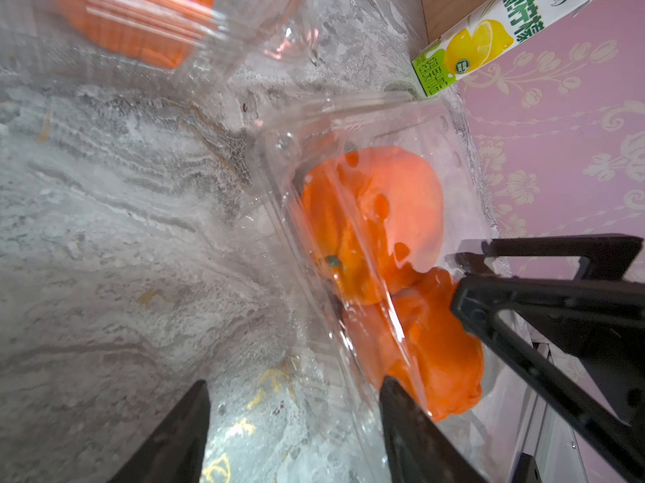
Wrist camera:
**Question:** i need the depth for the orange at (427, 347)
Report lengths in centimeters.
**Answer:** 12.8

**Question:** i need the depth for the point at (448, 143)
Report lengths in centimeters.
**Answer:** 35.5

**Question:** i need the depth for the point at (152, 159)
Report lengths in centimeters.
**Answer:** 11.2

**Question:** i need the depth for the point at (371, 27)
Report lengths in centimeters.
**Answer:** 26.9

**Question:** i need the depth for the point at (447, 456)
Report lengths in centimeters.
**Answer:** 6.6

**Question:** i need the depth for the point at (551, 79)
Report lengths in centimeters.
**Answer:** 41.3

